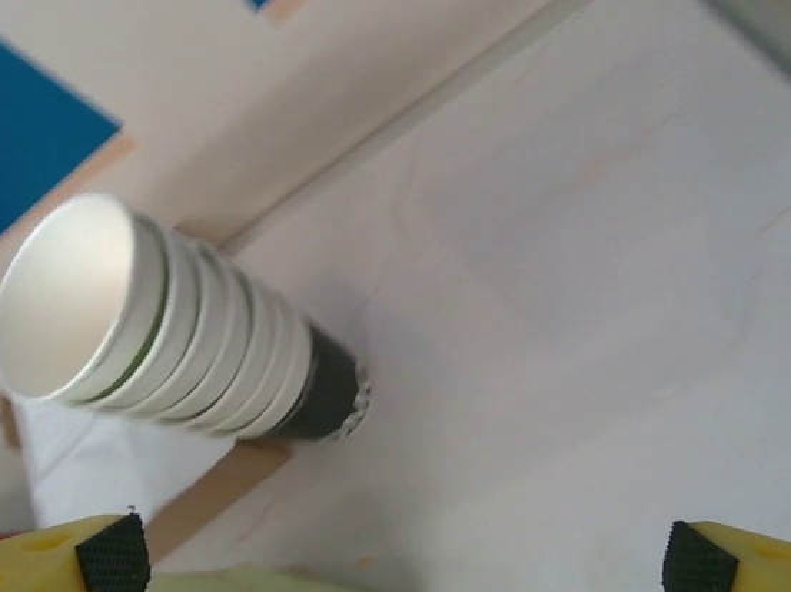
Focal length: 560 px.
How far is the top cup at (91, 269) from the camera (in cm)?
23.8
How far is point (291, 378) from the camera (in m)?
0.300
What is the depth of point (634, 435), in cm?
30.4
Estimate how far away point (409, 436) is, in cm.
36.4
